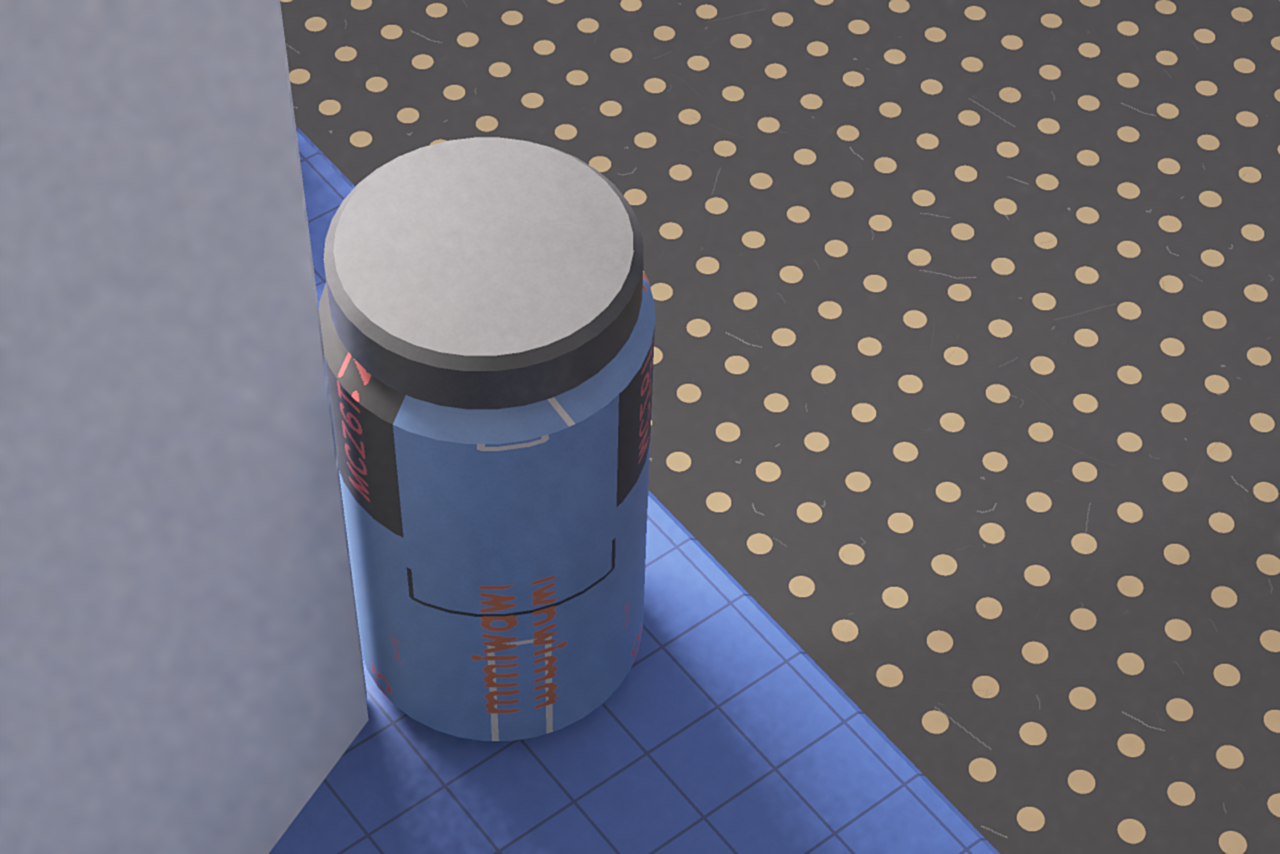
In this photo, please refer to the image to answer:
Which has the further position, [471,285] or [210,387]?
[471,285]

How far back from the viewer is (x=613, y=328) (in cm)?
44.2

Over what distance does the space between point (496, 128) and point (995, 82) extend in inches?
15.54

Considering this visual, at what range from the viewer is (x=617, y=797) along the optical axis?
52.5cm

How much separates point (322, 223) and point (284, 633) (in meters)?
0.185

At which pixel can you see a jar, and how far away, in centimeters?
[492,431], 44.4 centimeters

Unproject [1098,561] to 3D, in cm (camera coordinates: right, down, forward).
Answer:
(30.5, 8.9, 158.0)

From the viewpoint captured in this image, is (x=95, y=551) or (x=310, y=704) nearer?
(x=95, y=551)

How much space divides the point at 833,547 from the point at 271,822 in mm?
1094

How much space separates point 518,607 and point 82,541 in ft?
0.400

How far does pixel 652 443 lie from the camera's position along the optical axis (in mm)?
1635

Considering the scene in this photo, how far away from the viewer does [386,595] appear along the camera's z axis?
1.630 feet

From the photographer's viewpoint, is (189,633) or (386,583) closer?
(189,633)

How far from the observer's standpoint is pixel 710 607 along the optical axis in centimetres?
55.7

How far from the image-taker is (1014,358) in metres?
1.690

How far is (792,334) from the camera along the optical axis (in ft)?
5.578

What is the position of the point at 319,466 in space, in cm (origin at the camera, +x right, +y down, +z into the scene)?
(-6.2, 0.8, 45.7)

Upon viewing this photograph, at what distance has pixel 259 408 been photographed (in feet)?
1.390
